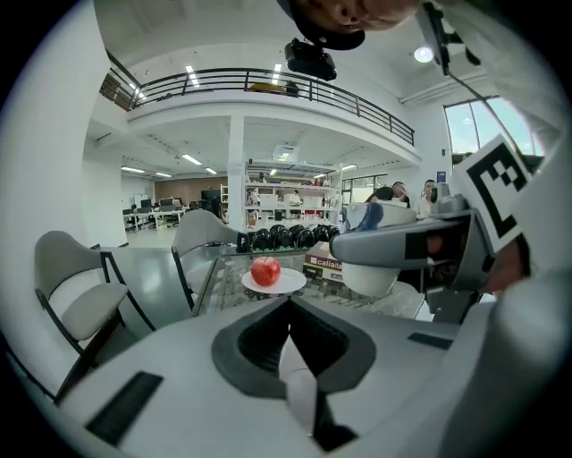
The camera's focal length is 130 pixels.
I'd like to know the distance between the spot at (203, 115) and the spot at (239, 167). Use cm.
123.1 centimetres
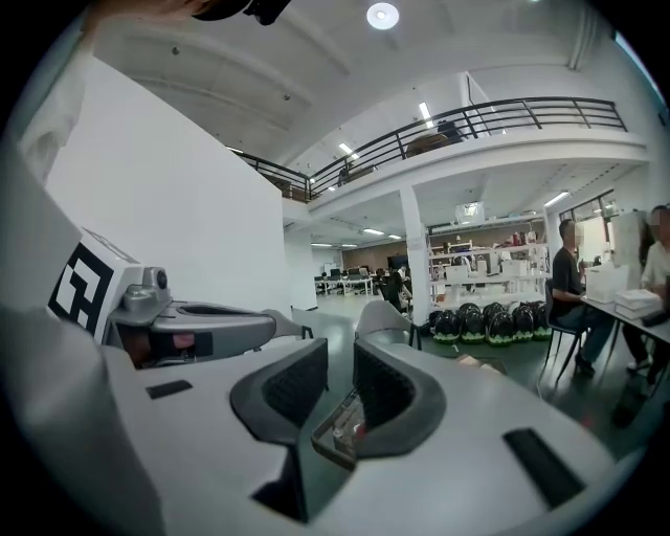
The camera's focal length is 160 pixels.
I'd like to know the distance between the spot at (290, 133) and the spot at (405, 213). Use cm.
480.6 centimetres
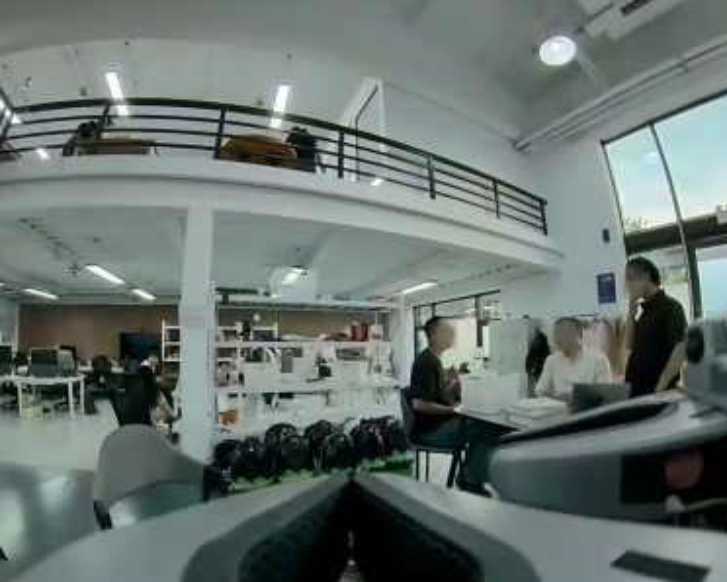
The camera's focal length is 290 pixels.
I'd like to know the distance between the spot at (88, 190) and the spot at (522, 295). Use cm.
648.2 centimetres
